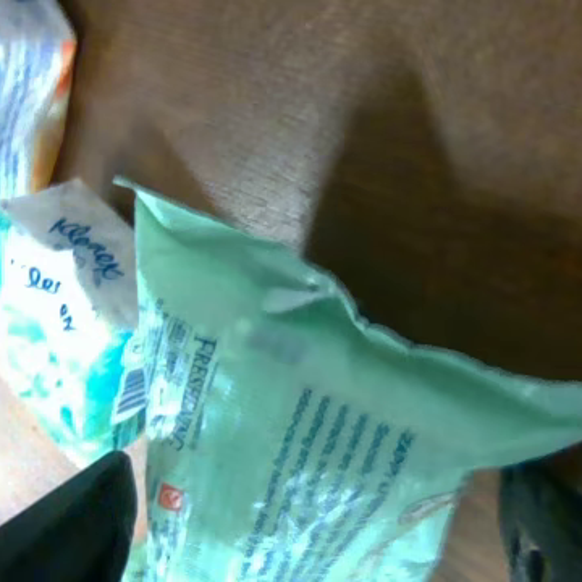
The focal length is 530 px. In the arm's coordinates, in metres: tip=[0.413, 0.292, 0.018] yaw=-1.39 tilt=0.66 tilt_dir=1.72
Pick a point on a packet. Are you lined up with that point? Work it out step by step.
Packet: pixel (327, 425)
Where the gripper would land if lowered vertically: (312, 481)
Gap right in the picture ≈ 0.010 m
Gap up in the picture ≈ 0.023 m
Picture right, in the arm's axes = (cos(yaw), sin(yaw)) = (cos(-1.39), sin(-1.39)) = (0.180, -0.984)
Picture up, in the arm's axes = (-sin(yaw), cos(yaw)) = (0.984, 0.180)
Move = gap right · picture right + gap up · picture up = 0.010 · (0.180, -0.984) + 0.023 · (0.984, 0.180) = (0.024, -0.006) m
Target = tip + move = (0.413, 0.292) + (0.024, -0.006) = (0.437, 0.286) m
Distance to move = √(0.024² + (-0.006)²) = 0.025 m
Lined up (within 0.02 m)? 0.025 ≥ 0.02, so no
